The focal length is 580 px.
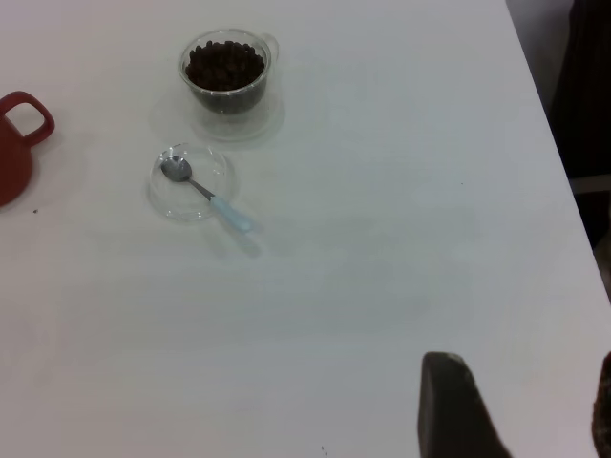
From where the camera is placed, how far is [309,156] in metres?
0.578

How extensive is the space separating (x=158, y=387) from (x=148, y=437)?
0.124ft

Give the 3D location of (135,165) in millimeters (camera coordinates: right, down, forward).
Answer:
(-163, -68, 574)

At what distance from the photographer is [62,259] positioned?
0.523 meters

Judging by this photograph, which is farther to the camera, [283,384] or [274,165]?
[274,165]

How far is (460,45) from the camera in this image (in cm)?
65.2

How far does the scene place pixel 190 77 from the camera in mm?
565

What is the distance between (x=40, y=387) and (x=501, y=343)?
1.221 ft

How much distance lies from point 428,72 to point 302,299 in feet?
0.981

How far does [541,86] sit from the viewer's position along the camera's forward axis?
984mm

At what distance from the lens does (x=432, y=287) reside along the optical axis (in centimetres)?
50.4

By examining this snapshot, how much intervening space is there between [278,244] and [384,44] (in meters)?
0.280

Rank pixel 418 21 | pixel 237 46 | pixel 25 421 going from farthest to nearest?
1. pixel 418 21
2. pixel 237 46
3. pixel 25 421

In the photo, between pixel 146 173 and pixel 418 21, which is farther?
pixel 418 21

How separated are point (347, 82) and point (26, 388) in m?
0.424

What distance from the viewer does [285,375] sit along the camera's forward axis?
0.467 meters

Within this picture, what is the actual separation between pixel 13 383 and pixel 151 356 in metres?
0.109

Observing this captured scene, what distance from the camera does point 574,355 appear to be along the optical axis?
18.57 inches

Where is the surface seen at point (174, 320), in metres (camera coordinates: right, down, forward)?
(-0.106, 0.073, 0.492)

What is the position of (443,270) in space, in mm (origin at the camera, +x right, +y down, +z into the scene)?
(126, 32, 512)

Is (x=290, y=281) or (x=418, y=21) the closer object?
(x=290, y=281)

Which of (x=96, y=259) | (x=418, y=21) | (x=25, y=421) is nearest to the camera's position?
(x=25, y=421)

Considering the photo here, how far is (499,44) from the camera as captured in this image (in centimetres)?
65.2
